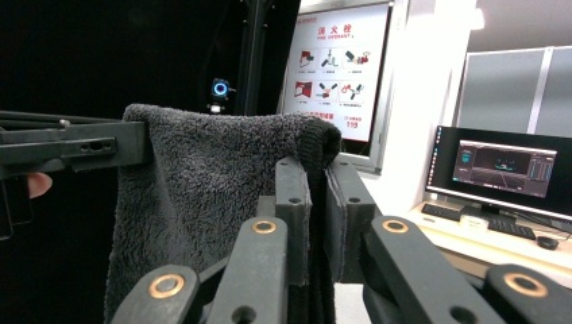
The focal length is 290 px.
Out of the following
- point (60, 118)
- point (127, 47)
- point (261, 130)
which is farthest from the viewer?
point (127, 47)

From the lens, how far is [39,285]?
1.043 meters

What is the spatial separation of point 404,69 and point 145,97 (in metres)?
1.049

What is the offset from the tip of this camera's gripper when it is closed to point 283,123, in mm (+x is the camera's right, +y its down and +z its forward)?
(-9, -22, 7)

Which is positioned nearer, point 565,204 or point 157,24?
point 157,24

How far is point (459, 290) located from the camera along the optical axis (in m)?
0.051

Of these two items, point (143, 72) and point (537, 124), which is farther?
point (537, 124)

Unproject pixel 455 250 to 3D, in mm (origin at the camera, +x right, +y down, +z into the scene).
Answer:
(645, 337, 1106)

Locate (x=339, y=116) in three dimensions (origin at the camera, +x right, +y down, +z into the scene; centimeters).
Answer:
(25.3, -21.1, 138.0)

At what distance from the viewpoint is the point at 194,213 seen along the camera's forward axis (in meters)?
0.162

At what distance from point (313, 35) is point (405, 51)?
44.3 centimetres

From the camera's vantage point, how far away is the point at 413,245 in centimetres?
6.5

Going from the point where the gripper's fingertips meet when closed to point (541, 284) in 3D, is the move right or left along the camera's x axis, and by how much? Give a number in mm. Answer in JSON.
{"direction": "right", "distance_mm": 38}

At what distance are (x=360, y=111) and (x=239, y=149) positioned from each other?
1251 millimetres

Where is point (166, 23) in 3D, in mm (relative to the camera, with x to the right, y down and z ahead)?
(-451, -524, 1106)

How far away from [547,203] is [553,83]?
0.596m

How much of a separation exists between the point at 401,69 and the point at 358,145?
366 millimetres

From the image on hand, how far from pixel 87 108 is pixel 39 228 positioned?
17.46 inches

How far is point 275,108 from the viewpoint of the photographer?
1385mm

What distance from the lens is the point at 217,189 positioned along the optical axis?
0.151 metres

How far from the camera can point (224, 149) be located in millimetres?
152

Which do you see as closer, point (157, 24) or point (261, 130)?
point (261, 130)

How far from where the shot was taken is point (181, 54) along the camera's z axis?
1184mm

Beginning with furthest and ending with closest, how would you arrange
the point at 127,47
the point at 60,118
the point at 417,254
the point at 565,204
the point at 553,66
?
the point at 553,66 > the point at 565,204 > the point at 127,47 > the point at 60,118 > the point at 417,254

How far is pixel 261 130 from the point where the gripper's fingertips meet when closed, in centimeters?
3.5

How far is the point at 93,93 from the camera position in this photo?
97.1 cm

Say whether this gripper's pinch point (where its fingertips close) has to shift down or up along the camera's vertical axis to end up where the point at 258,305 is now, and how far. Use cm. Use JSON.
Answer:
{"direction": "down", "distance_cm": 1.6}
